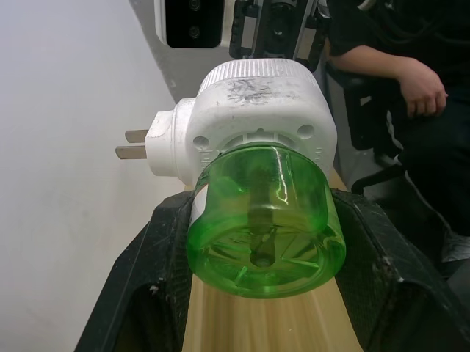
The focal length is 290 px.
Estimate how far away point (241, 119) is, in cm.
8.7
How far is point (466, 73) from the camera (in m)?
0.828
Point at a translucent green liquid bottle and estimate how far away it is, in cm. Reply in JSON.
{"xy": [265, 236], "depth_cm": 7.1}
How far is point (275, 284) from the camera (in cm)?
8.4
